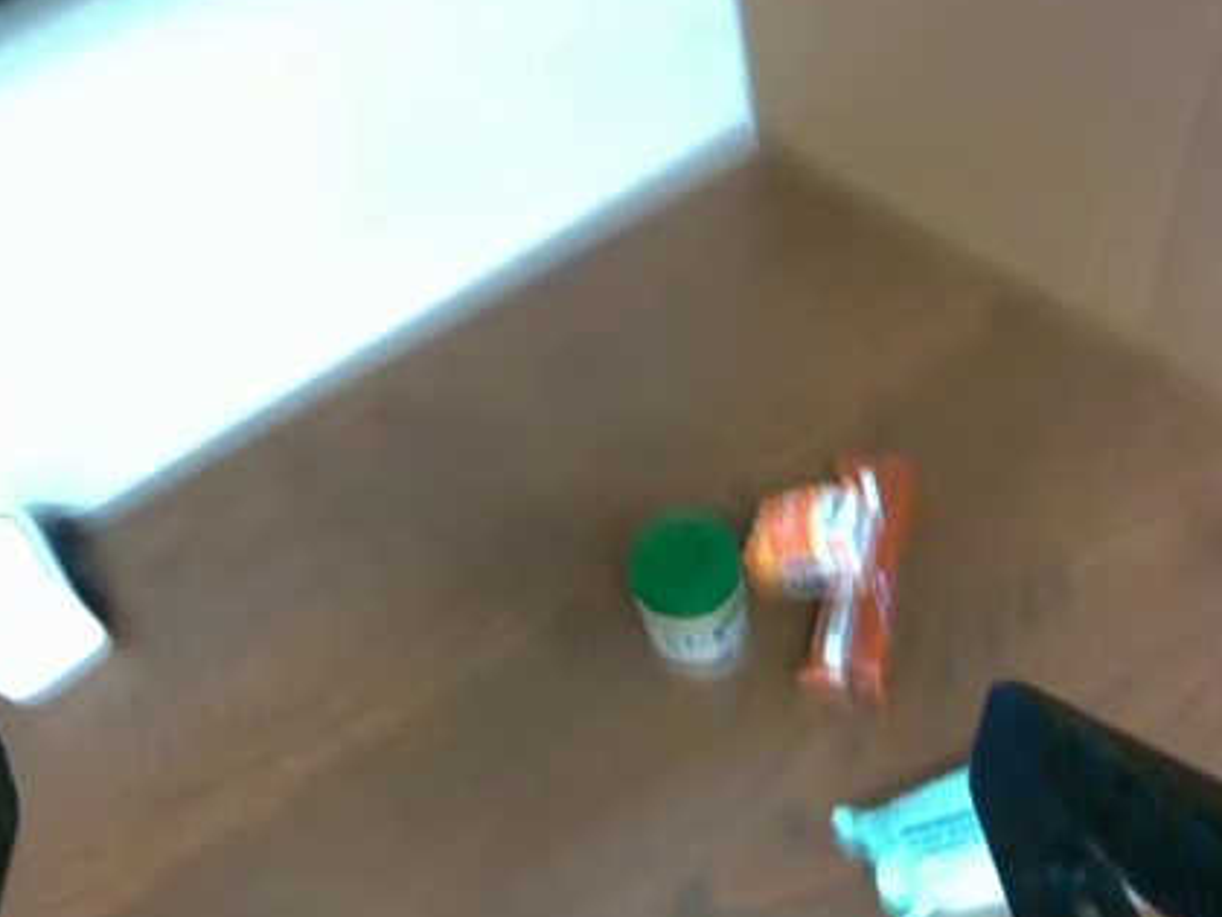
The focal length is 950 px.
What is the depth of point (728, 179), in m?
0.901
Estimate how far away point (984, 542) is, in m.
0.601
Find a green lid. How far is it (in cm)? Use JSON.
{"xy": [685, 557], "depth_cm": 56.0}
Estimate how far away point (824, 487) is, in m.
0.658
